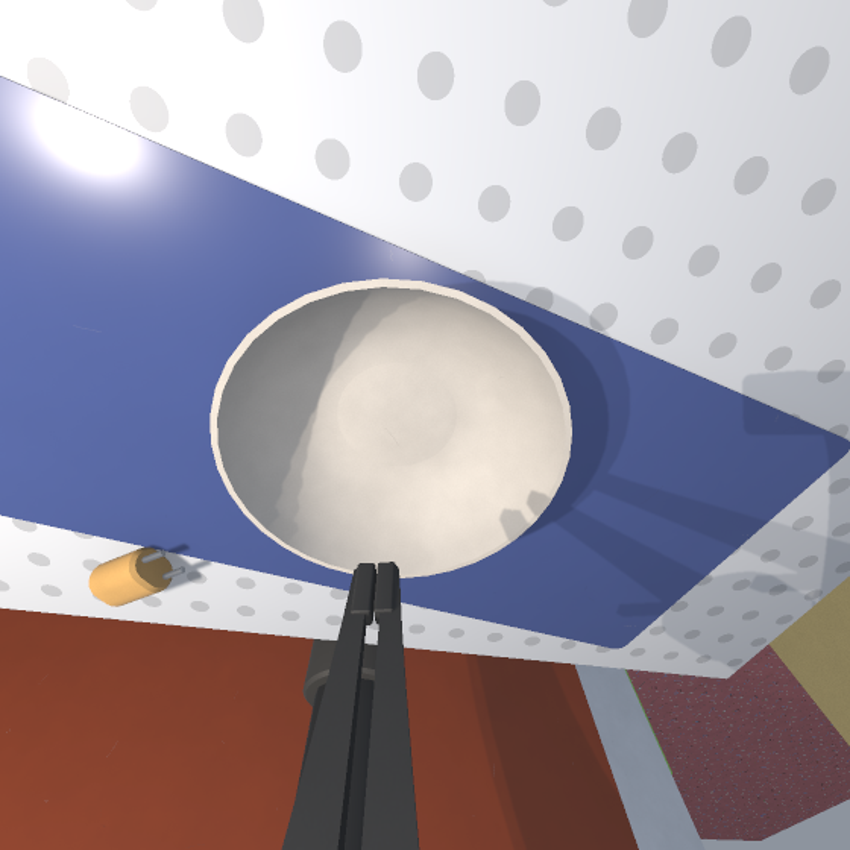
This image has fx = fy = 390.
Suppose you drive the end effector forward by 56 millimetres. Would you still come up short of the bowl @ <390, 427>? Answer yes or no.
Yes.

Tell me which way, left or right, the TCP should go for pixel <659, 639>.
Right.

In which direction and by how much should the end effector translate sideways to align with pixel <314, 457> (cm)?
4.6 centimetres to the left.

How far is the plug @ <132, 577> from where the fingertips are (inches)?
8.7 inches.

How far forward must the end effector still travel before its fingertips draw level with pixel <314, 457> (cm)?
9.9 centimetres.

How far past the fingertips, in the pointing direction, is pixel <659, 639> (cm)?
11.0 centimetres.

